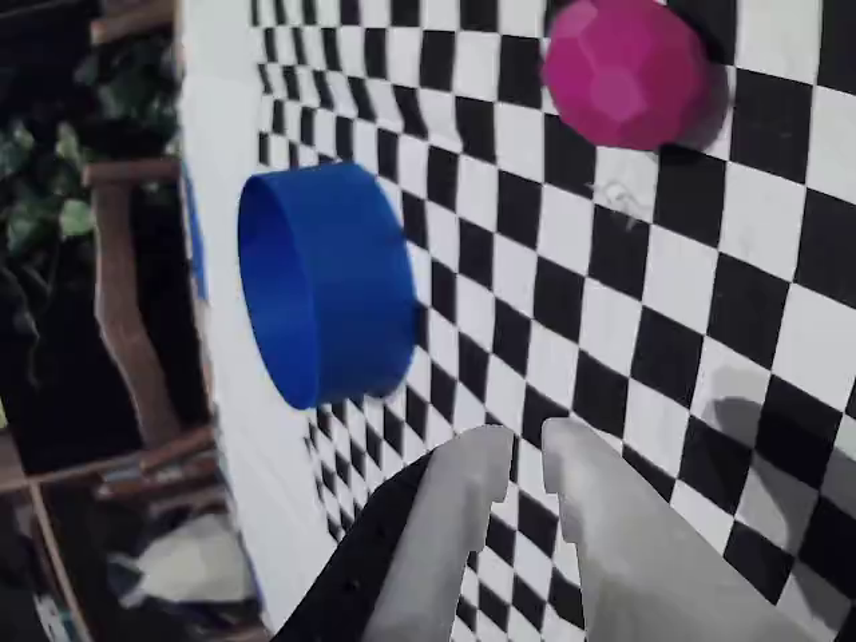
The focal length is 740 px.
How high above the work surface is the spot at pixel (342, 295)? Its height is 27 mm.
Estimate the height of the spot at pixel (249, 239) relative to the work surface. Its height is 31 mm.
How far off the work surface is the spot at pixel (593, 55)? It's 30 mm up.
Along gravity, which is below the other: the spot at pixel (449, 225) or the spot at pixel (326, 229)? It's the spot at pixel (449, 225).
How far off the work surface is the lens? The camera is at 124 mm.
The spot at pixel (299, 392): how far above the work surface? Its height is 30 mm.
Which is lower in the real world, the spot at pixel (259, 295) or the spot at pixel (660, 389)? It's the spot at pixel (660, 389).
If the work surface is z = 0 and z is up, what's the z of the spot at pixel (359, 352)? It's 21 mm up.
